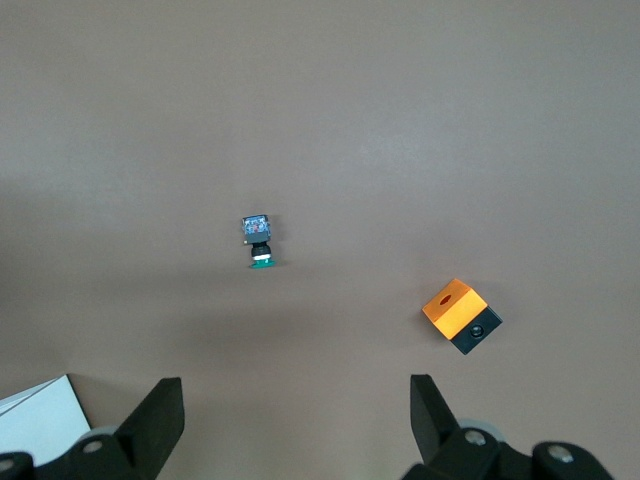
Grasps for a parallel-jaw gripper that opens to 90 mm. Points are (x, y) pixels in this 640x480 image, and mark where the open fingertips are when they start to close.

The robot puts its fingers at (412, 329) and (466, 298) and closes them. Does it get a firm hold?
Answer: No

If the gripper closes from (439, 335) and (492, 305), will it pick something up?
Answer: Yes

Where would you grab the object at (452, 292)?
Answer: [[443, 340], [480, 292]]

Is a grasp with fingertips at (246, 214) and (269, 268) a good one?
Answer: Yes

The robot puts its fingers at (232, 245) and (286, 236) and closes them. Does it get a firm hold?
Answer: Yes

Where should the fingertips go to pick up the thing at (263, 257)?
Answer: [[240, 243], [278, 237]]

